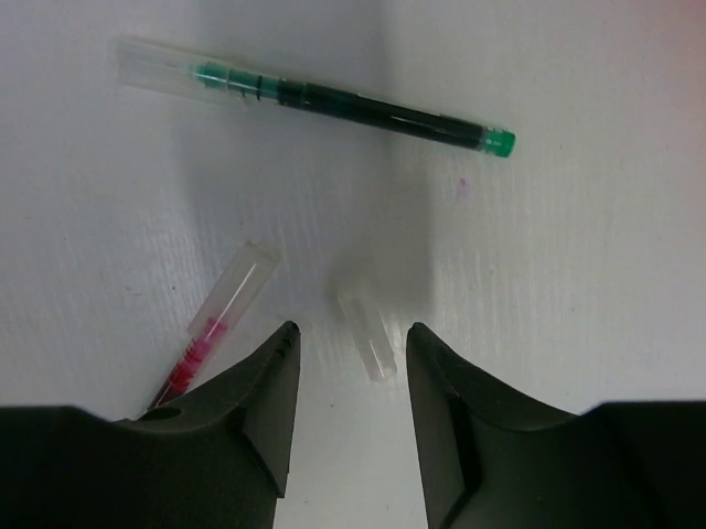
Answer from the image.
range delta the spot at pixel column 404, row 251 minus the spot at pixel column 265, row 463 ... 81 mm
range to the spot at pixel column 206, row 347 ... 177 mm
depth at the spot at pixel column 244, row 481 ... 75 mm
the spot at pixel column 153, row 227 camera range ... 164 mm
